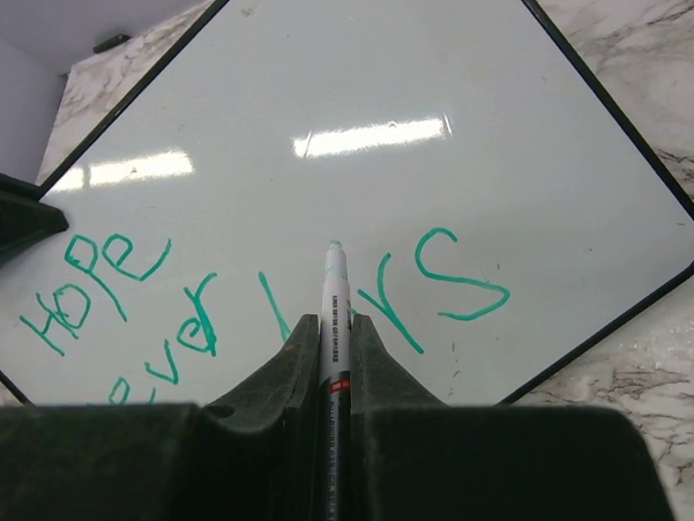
Q: Along the viewing direction, how far away is the surface at (330, 5)? Report lengths in cm. Round it. Answer in a sentence.
A: The surface at (330, 5) appears at a camera distance of 25 centimetres.
Q: How long would a straight line from the surface at (143, 34) to the surface at (415, 272) be? Report lengths in cm. Round it. Answer in a sentence.
A: The Euclidean distance from the surface at (143, 34) to the surface at (415, 272) measures 67 centimetres.
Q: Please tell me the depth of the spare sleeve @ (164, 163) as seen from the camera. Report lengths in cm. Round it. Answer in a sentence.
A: I don't see any spare sleeve in this image.
Q: At which pixel can you see a white marker, and how far away, in cm?
A: (334, 299), 15 centimetres
Q: At what distance from the camera does the board @ (367, 91) appear? Report lengths in cm. Round it. Answer in a sentence.
A: From the lens, the board @ (367, 91) is about 25 centimetres away.
